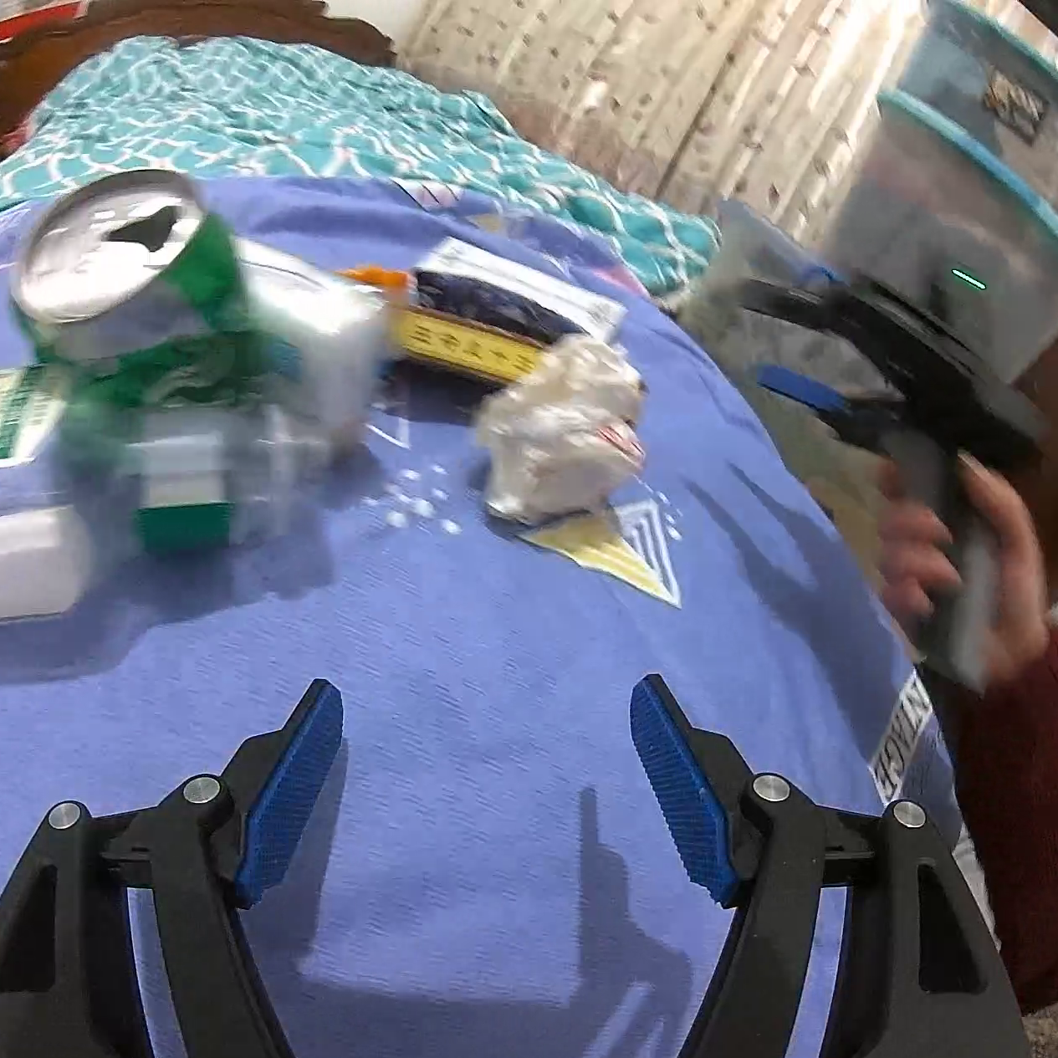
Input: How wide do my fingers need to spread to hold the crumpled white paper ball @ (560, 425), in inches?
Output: 2.5
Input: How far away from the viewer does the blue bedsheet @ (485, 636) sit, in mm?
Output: 168
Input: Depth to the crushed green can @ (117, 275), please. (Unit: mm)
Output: 78
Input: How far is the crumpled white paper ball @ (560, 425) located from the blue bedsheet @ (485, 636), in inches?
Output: 3.1
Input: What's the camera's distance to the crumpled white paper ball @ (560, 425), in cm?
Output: 17.5
